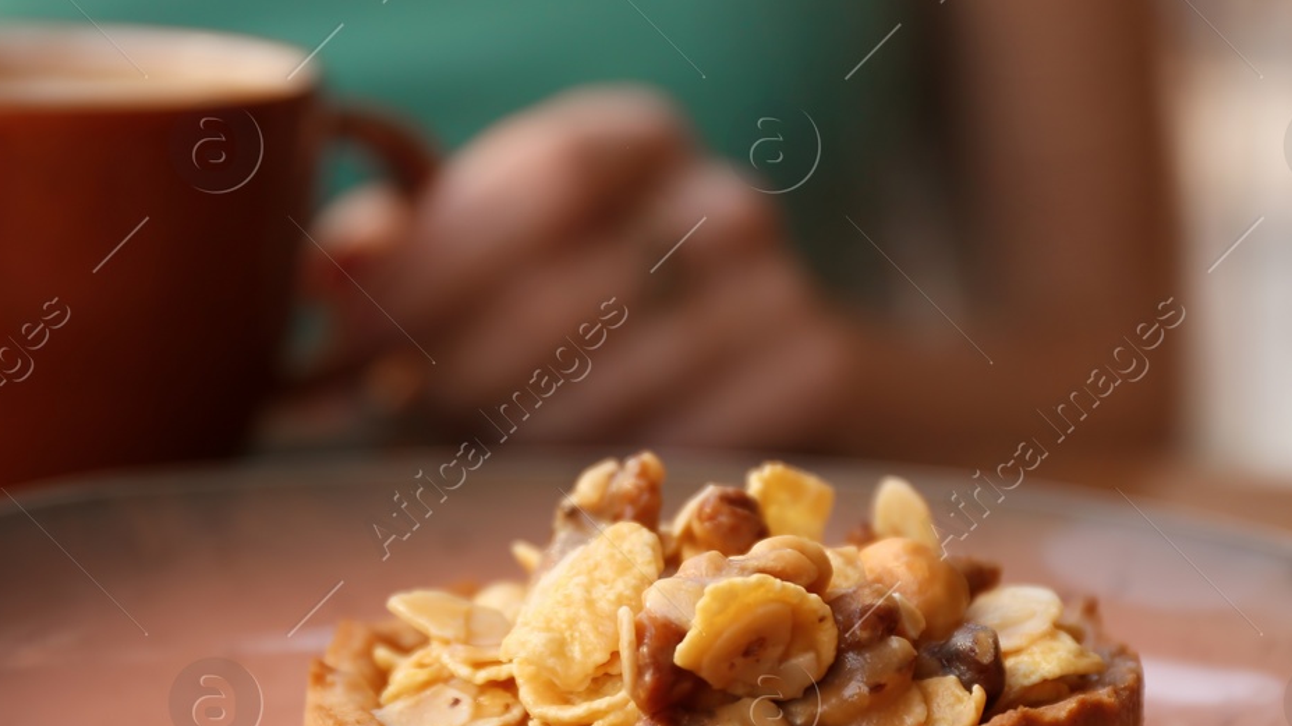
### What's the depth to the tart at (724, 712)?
Roughly 349 millimeters.

